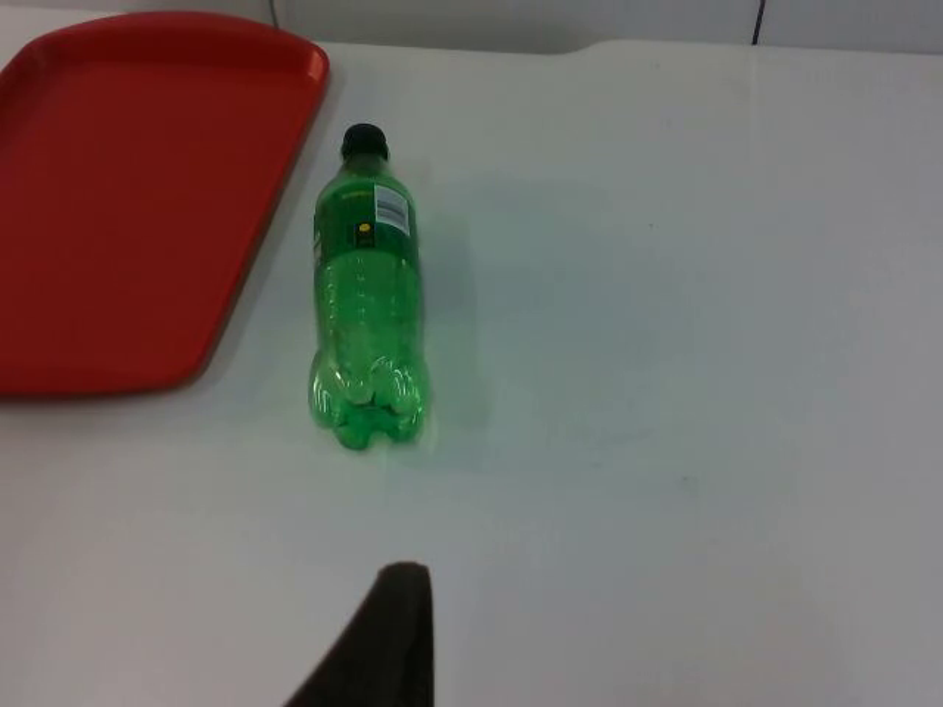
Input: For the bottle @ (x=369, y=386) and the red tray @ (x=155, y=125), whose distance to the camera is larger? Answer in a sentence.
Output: Measured from the camera, the farther of the bottle @ (x=369, y=386) and the red tray @ (x=155, y=125) is the red tray.
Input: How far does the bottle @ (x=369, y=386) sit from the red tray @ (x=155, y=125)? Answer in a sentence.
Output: The vector from the red tray @ (x=155, y=125) to the bottle @ (x=369, y=386) has a length of 13.3 inches.
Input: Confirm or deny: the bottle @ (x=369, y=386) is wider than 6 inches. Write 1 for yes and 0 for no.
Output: 0
